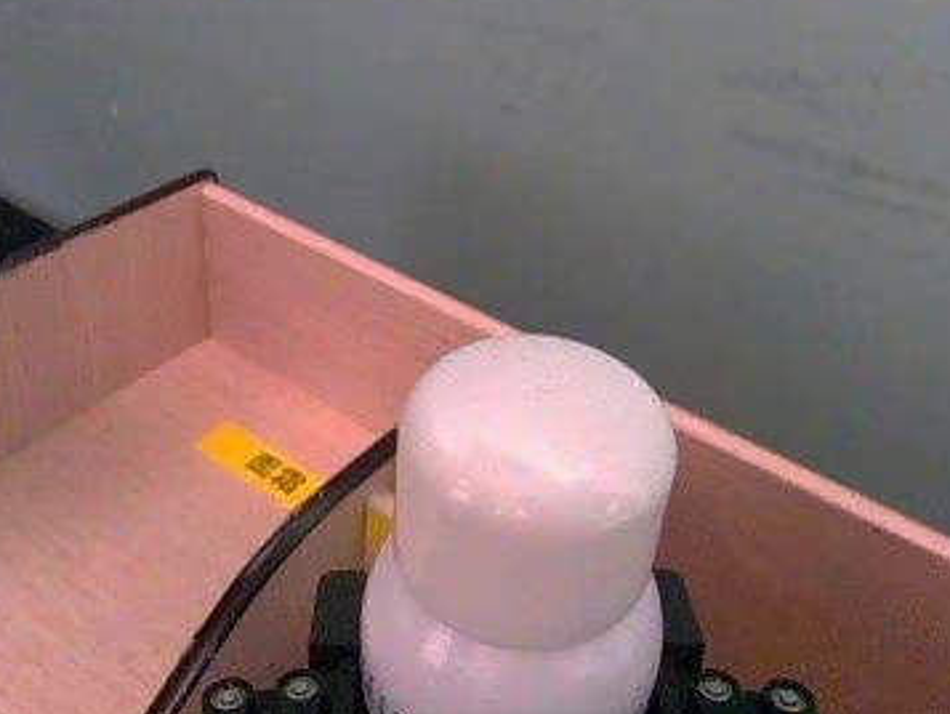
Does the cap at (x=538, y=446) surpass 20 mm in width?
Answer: Yes.
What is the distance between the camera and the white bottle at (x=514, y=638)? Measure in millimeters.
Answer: 126 mm.
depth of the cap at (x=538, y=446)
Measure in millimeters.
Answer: 120 mm.
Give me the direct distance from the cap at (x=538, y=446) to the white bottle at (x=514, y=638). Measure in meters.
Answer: 0.025 m.
